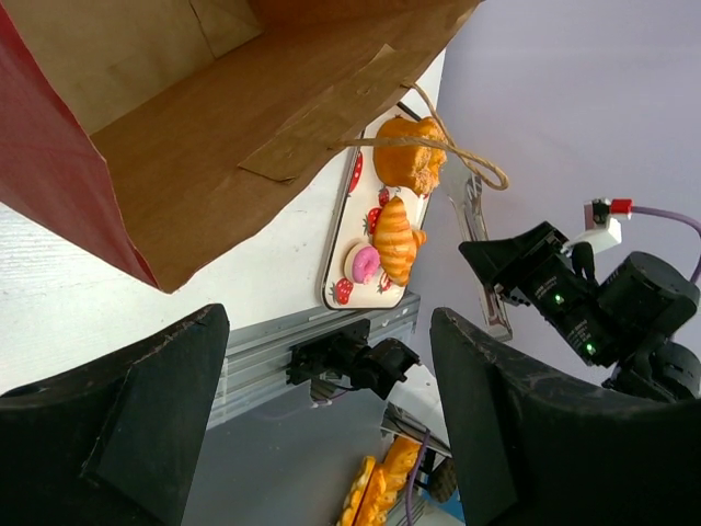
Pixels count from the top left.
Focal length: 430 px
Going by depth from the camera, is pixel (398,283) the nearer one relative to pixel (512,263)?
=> no
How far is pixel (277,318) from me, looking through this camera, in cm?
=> 63cm
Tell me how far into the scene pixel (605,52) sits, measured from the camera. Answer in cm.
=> 68cm
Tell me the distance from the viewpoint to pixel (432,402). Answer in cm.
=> 63cm
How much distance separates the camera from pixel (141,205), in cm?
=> 24cm
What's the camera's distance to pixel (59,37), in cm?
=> 34cm
